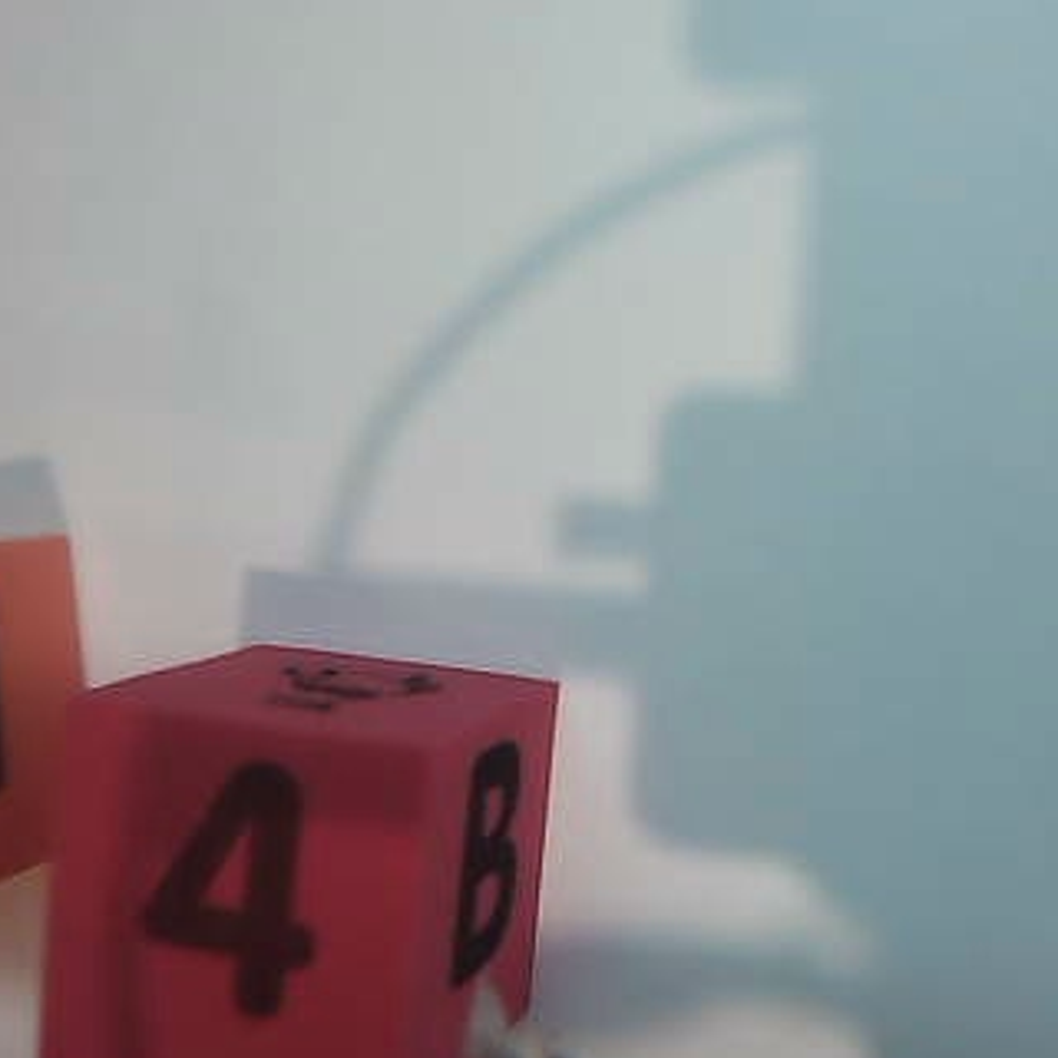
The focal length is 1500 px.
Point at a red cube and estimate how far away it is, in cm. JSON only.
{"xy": [295, 891], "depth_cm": 18.1}
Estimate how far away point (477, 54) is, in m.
0.23
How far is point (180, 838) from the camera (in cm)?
18.5
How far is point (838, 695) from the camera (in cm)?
21.7
